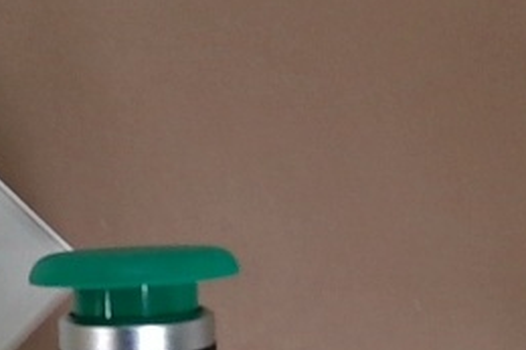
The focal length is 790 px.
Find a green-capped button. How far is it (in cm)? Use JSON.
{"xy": [124, 286], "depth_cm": 13.1}
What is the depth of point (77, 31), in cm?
38.4
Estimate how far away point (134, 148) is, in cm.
38.5
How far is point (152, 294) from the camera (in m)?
0.134
